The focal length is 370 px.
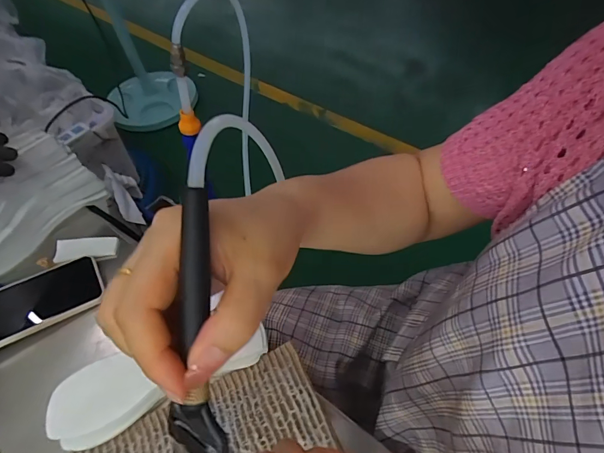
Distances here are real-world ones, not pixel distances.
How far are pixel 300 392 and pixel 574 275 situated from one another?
0.287 meters

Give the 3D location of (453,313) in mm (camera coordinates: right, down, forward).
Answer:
(120, 69, 293)

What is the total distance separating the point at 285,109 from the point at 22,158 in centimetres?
141.6

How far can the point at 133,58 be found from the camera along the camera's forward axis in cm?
172.0

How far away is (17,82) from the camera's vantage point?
1.197 metres

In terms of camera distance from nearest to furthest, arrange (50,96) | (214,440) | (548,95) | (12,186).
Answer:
1. (214,440)
2. (548,95)
3. (12,186)
4. (50,96)

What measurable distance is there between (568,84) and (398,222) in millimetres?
165

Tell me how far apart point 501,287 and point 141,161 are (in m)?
1.574

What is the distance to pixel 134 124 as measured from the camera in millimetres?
1724

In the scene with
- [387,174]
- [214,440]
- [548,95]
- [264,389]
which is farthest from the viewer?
[264,389]

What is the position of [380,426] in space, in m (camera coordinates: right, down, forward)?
(0.084, 0.214, 0.398)

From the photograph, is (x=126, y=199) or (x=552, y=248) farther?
(x=126, y=199)

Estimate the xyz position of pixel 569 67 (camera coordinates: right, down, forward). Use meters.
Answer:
(0.172, -0.102, 0.235)

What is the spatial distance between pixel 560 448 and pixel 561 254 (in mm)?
109

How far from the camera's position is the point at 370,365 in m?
0.507

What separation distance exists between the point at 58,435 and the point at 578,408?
0.443 metres

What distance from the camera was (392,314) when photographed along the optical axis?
515mm

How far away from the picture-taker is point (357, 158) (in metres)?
1.827

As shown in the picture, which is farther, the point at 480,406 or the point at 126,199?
the point at 126,199

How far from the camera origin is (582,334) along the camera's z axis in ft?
0.678

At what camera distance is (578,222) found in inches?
8.55

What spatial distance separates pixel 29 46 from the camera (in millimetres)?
1251

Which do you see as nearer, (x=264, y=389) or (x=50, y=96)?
(x=264, y=389)
